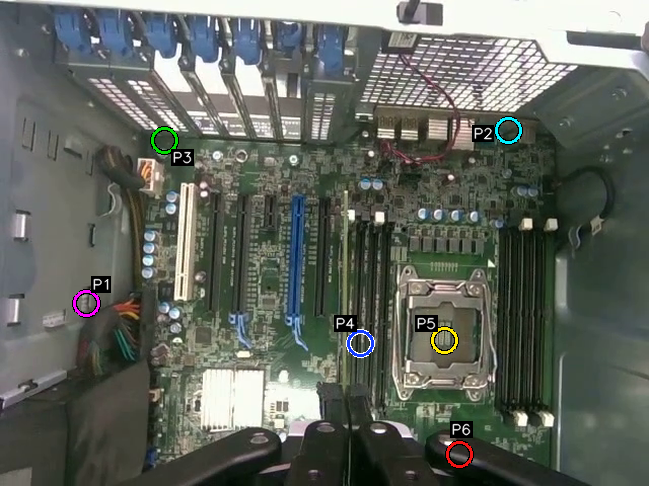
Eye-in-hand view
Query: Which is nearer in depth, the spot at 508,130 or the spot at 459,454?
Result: the spot at 459,454
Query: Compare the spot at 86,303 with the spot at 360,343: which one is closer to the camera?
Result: the spot at 86,303
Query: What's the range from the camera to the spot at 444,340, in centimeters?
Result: 30.6cm
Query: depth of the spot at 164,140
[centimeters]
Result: 30.4cm
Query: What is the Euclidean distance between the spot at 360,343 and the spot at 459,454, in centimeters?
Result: 21.8cm
